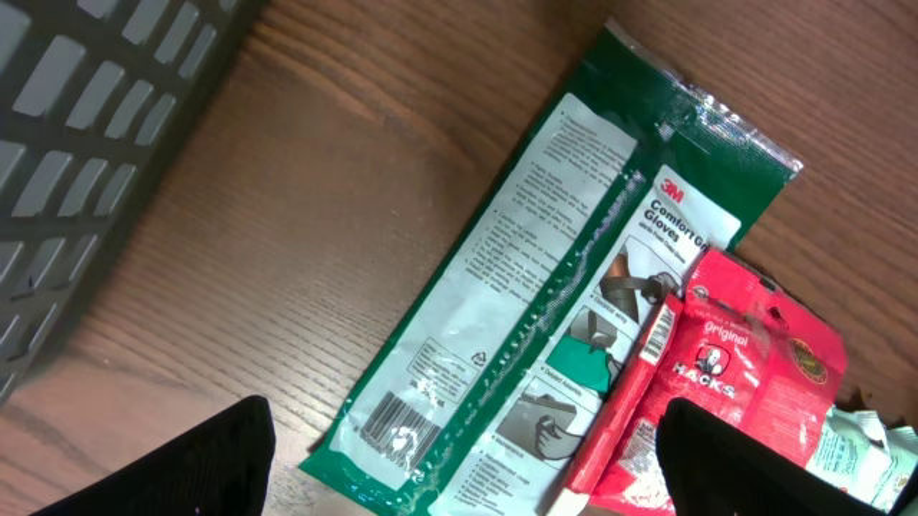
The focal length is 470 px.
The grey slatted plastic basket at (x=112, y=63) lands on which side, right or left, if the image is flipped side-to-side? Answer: Right.
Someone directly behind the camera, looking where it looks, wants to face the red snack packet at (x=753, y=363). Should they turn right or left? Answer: Right.
